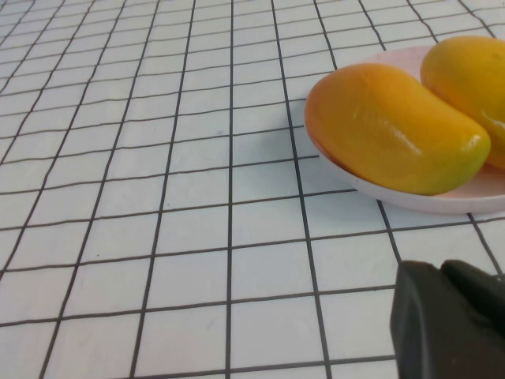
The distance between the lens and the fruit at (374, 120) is 0.282 meters.
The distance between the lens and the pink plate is 0.295 meters.
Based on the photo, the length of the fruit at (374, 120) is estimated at 0.115 meters.
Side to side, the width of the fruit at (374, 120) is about 0.066 meters.
